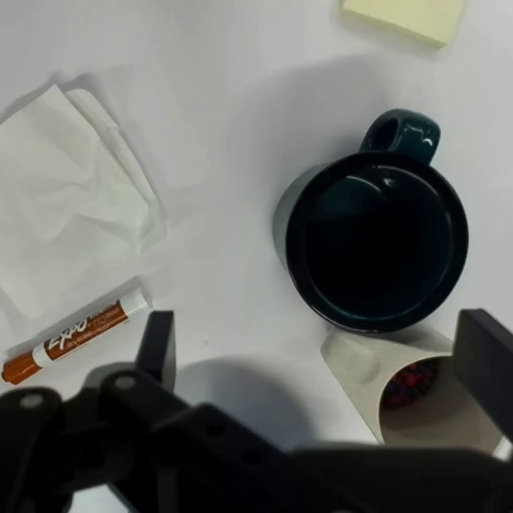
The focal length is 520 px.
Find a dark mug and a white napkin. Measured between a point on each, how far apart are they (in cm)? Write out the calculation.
Dark mug: pixel (370, 219), depth: about 37.8 cm
White napkin: pixel (40, 193), depth: about 36.7 cm
Gap across the image: about 23.5 cm
Depth gap = 37.8 - 36.7 = 1.1 cm
Total distance = sqrt(gap across the image^2 + depth gap^2) = sqrt(23.5^2 + 1.1^2) = 23.5 cm
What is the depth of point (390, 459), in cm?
9.3
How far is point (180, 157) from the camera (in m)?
0.369
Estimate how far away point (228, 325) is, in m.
0.393
